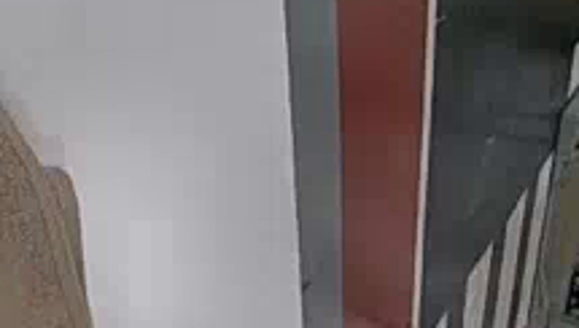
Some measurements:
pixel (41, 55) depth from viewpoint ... 0.26 metres
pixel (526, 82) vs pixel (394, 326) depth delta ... 1.36 metres
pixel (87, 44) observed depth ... 0.28 metres
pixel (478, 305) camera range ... 4.95 metres
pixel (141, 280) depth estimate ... 0.35 metres
